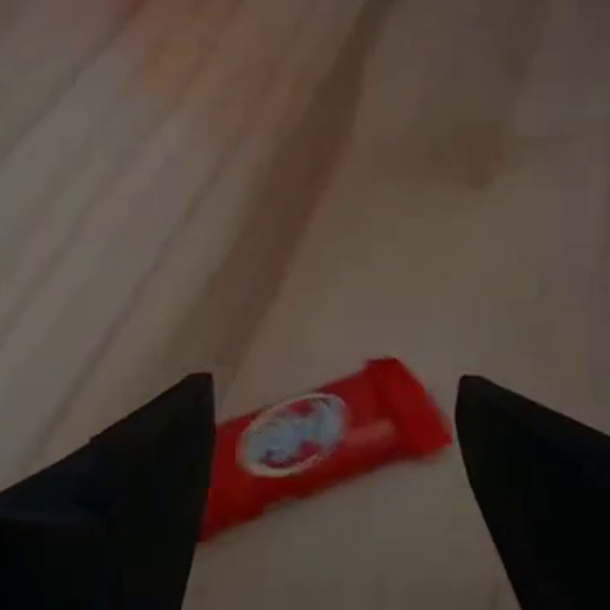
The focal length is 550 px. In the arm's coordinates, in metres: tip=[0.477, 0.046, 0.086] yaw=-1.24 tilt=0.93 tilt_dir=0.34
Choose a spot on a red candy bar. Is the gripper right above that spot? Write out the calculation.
Red candy bar: at (360, 424)
Spot straight below the gripper: (329, 501)
Gap right in the image ≈ 0.010 m
Gap up in the image ≈ 0.021 m
Image right, in the arm's axes = (cos(yaw), sin(yaw)) = (cos(-1.24), sin(-1.24)) = (0.325, -0.946)
Image up, in the arm's axes = (-sin(yaw), cos(yaw)) = (0.946, 0.325)
Move = gap right * image right + gap up * image up = 0.010 * (0.325, -0.946) + 0.021 * (0.946, 0.325) = (0.023, -0.003) m
Goal = tip + move = (0.477, 0.046) + (0.023, -0.003) = (0.500, 0.043) m
Distance to move = sqrt(0.023^2 + (-0.003)^2) = 0.023 m
Lined up (within 0.02 m)? 0.023 >= 0.02, so no
